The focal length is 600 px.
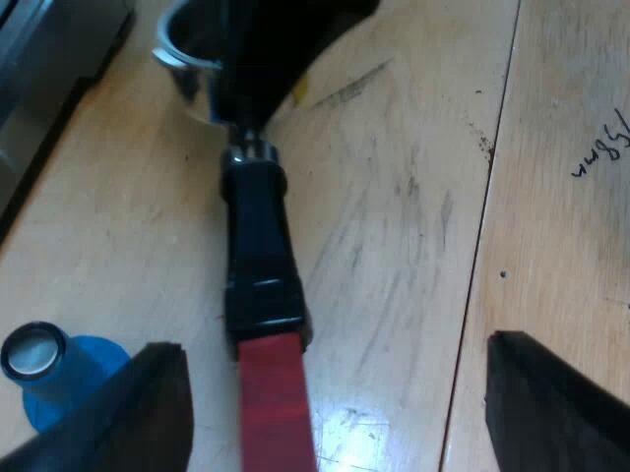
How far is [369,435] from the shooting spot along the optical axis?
0.943ft

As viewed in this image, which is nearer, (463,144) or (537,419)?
(537,419)

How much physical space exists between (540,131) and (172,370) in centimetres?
32.9

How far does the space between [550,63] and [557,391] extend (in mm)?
364

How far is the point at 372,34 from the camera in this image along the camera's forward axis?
1.331ft

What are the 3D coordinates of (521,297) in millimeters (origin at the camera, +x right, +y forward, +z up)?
(107, 324, -25)

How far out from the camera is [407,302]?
0.319m

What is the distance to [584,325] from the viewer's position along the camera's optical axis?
0.318m

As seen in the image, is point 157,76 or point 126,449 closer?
point 126,449

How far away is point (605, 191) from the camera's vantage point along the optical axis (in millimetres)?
358

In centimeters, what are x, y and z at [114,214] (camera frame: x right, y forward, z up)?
(-11.6, 33.3, 2.0)

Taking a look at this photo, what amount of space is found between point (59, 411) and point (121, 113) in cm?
18.5

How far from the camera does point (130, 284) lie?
31.5cm

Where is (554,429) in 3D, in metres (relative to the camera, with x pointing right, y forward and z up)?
(0.035, 0.090, -0.027)

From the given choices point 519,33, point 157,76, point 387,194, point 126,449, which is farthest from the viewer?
point 519,33

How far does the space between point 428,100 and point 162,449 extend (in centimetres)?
32.3

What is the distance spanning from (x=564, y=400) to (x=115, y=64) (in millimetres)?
365

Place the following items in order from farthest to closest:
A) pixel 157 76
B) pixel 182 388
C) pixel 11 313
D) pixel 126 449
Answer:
pixel 157 76 > pixel 11 313 > pixel 182 388 > pixel 126 449

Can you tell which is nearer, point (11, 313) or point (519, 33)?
point (11, 313)

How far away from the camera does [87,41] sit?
0.345 m

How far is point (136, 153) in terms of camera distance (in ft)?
1.156

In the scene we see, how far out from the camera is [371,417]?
0.291 metres

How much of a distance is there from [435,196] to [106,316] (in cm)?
19.3
